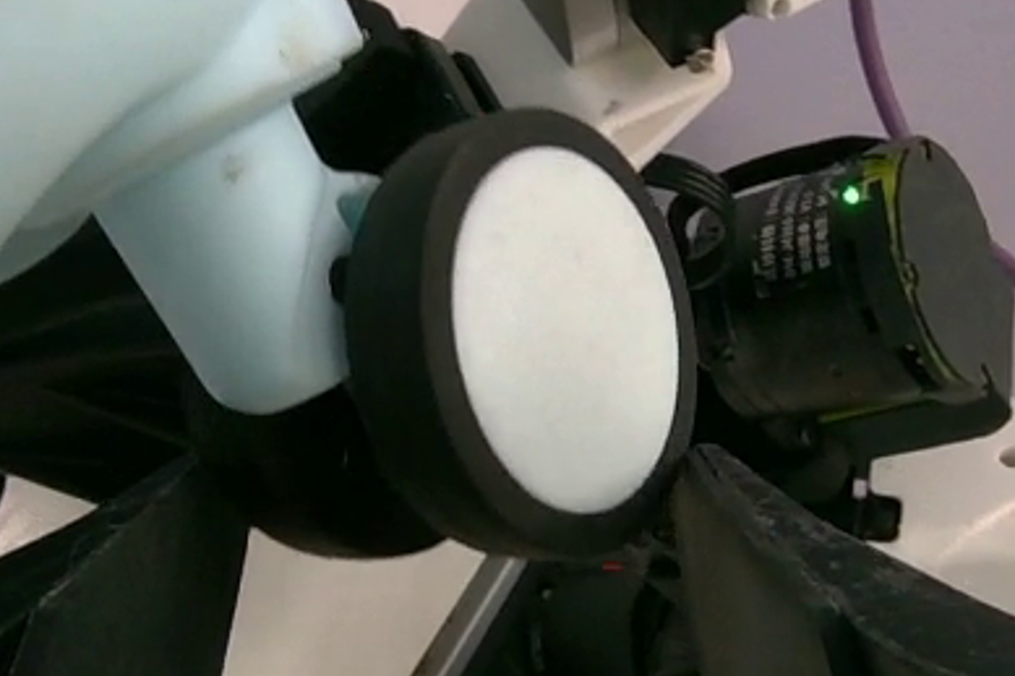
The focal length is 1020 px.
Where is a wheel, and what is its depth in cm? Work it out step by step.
Location: (512, 280)
Opposite edges: (500, 112), (539, 557)
Apparent size = √((539 − 500)² + (557 − 112)²) = 447 px
Real size ≈ 5.5 cm
Distance from the camera = focal length × real size / apparent size = 1020 × 5.5 / 447 = 12.6 cm
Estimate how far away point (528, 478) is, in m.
0.12
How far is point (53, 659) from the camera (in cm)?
8.5
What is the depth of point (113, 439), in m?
0.19
